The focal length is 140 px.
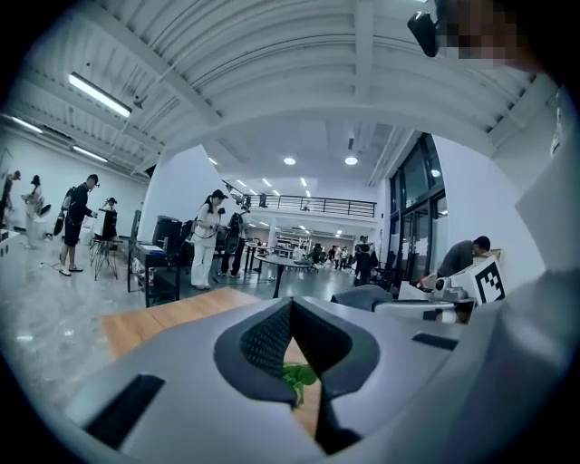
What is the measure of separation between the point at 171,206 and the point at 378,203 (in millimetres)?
8203

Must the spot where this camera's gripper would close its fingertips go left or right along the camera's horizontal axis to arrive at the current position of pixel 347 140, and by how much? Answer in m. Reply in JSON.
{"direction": "right", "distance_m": 2.221}

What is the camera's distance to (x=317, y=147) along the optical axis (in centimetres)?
514.5

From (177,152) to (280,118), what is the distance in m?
2.425

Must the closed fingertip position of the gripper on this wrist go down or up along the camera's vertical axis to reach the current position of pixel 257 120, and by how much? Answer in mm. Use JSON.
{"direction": "up", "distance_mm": 1475}

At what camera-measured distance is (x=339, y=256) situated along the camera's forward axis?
250.09 inches

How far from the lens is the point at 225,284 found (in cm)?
254.1

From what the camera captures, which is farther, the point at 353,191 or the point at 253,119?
the point at 353,191

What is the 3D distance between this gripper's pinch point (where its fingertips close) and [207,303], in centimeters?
103.5

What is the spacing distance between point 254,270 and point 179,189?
3067 mm

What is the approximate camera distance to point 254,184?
757.3 centimetres

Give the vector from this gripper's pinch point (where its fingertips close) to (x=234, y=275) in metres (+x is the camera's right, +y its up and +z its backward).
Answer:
(-1.370, -1.025, -2.992)

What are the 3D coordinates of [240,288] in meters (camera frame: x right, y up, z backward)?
(-1.001, -1.169, -2.547)

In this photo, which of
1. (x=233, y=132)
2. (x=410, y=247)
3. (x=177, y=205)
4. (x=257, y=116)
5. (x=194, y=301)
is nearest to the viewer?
(x=194, y=301)

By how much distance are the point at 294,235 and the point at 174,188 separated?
550.6cm

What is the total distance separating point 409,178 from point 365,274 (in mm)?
4397

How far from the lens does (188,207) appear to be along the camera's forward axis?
3.269 metres

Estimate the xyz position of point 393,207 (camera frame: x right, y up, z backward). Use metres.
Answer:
(4.568, 1.051, -5.154)

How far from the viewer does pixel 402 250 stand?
3991 mm

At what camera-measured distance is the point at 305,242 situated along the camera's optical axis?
6800 millimetres

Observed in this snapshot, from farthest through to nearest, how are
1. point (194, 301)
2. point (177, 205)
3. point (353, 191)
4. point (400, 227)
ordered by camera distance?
point (353, 191)
point (400, 227)
point (177, 205)
point (194, 301)

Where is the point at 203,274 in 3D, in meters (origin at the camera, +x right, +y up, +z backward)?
(-1.523, -0.762, -2.106)

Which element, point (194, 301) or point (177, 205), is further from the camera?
point (177, 205)

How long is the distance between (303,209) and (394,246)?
4468 mm

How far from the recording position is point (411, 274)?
317.3 centimetres

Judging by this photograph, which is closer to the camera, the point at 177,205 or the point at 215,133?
the point at 215,133

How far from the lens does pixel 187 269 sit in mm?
2508
